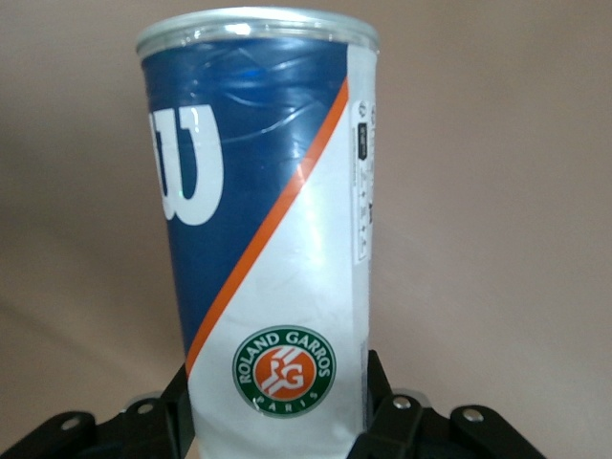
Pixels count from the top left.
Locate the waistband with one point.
I can't tell, because I don't see any waistband.

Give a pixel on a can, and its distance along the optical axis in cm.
268,229, 9.9 centimetres

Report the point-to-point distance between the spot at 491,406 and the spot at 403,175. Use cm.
The Euclidean distance from the spot at 491,406 to the spot at 403,175 measures 24.5 centimetres.

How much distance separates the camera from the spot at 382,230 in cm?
The camera is separated from the spot at 382,230 by 31.2 centimetres.

